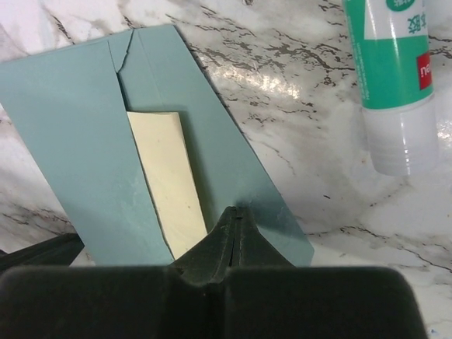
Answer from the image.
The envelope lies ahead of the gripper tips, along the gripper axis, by 4.9cm.
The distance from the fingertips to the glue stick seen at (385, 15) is 10.3cm.
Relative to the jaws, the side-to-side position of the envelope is 8.8cm left.
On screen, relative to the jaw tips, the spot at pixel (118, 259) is lower.
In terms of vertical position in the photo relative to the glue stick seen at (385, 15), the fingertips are further down.
